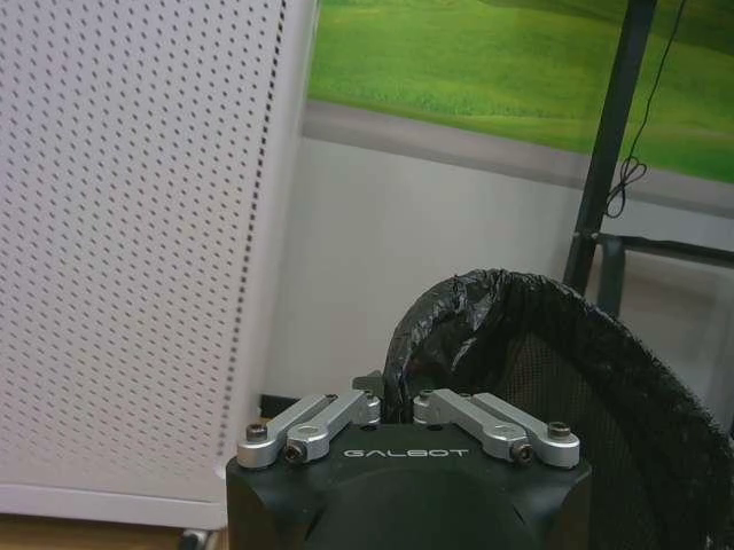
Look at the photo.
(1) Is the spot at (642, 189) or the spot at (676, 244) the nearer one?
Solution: The spot at (676, 244) is nearer the lens.
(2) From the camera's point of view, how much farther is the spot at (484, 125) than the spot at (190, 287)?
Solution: by 488 millimetres
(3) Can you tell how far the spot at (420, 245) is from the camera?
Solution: Looks like 1111 millimetres.
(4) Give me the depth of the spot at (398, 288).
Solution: The depth is 1122 millimetres.
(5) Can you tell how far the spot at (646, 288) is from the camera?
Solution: Estimated at 1188 millimetres.
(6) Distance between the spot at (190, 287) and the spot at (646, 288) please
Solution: Somewhere around 1135 millimetres.
